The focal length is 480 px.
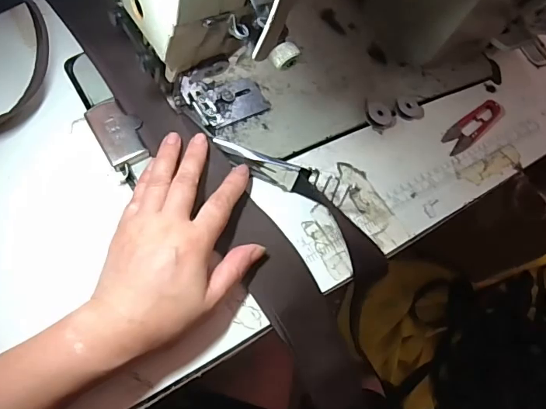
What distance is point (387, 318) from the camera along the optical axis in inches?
46.24

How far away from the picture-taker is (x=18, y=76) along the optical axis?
0.402 meters

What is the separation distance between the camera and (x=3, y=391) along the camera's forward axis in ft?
0.771

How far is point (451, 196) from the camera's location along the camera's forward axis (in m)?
0.466

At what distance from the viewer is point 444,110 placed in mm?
507

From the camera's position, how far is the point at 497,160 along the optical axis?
19.92 inches

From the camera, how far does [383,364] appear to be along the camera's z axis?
1.127 meters

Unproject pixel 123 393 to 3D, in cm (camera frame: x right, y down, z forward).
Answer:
(-10.7, 13.3, 31.1)

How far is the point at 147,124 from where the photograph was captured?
389mm

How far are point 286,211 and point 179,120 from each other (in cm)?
11.8

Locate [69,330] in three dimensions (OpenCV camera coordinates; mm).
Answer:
(-128, 76, 276)

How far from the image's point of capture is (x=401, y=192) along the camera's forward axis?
0.447 metres

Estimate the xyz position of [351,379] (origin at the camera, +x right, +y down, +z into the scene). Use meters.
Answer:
(0.070, 0.150, 0.395)
